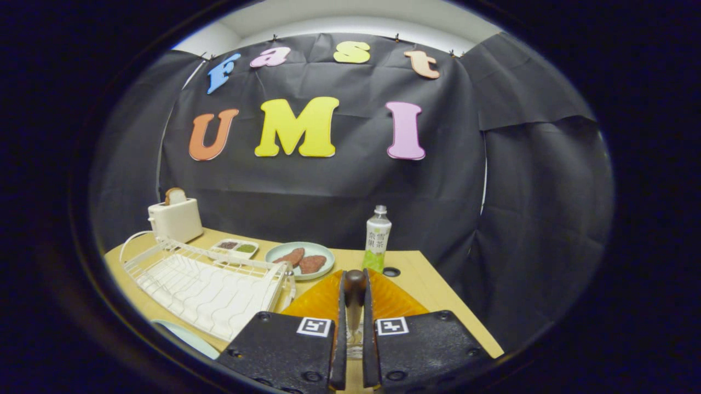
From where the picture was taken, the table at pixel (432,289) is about 36.6 centimeters away.
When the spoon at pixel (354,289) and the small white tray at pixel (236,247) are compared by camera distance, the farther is the small white tray.
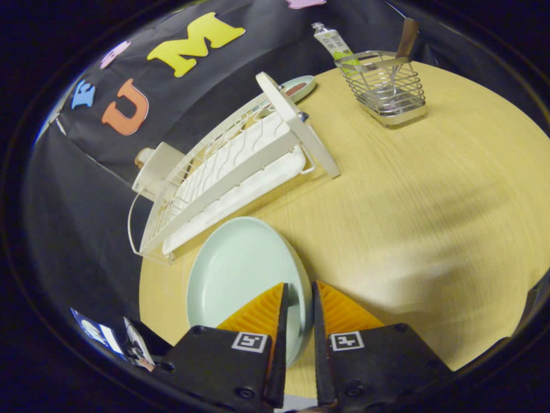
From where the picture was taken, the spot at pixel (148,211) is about 92.6 centimeters away.
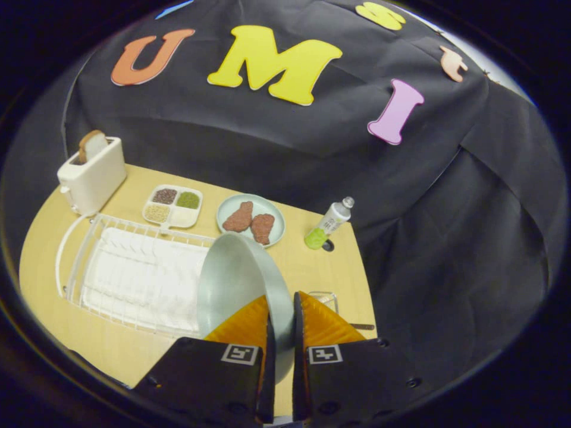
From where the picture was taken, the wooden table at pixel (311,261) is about 55.3 centimeters away.
